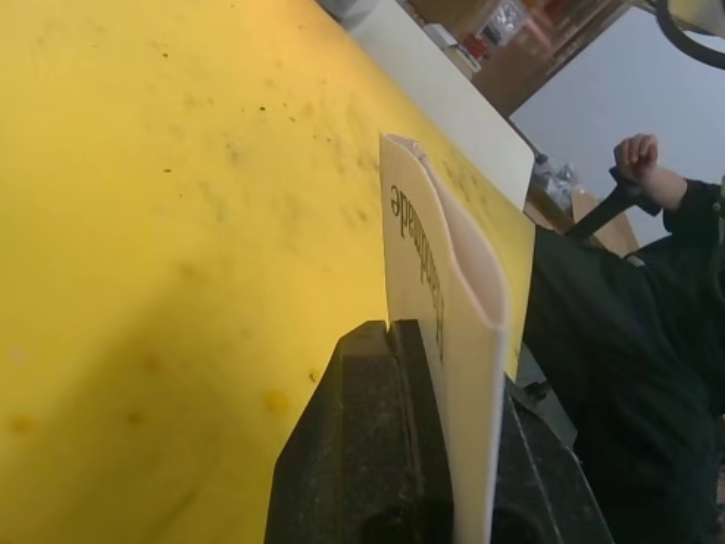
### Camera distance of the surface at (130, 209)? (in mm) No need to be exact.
156

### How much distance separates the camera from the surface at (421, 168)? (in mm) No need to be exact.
81

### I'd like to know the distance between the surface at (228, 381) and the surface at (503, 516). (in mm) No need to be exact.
98

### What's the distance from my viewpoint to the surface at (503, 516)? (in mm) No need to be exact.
59

